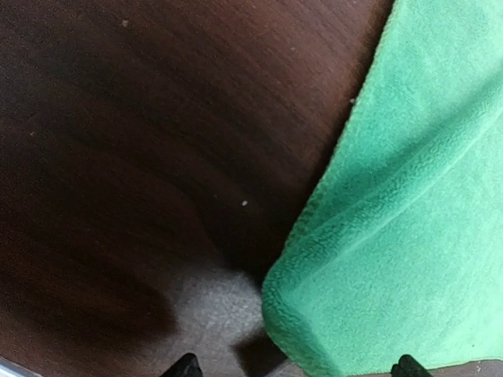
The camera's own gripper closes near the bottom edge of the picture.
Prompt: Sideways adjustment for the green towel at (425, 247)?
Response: 73 millimetres to the right

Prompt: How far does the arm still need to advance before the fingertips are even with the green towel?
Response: 78 millimetres

